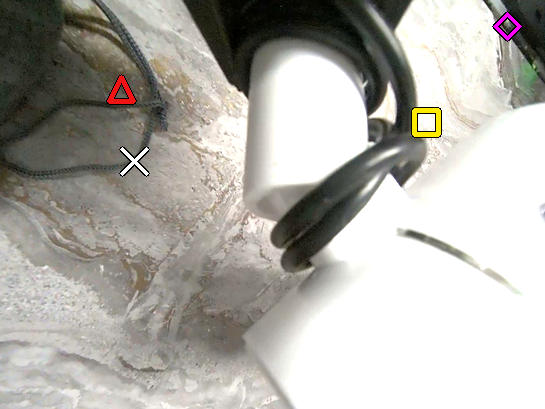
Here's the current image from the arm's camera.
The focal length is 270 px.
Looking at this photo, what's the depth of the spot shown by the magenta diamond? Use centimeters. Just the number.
29.7

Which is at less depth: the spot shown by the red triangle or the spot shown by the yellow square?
spot shown by the red triangle

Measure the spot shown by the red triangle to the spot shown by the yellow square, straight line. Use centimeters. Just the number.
28.5

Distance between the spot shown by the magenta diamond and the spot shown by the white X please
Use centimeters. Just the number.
40.7

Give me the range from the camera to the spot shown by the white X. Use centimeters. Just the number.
19.7

